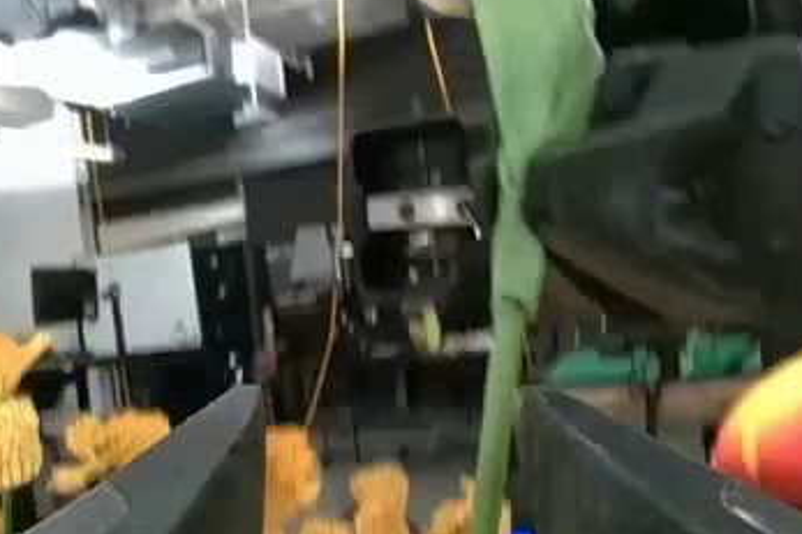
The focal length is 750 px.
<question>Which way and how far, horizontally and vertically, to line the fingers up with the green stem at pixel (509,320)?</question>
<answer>right 2 centimetres, then up 1 centimetre</answer>
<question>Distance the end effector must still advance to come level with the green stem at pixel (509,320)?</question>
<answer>2 centimetres</answer>
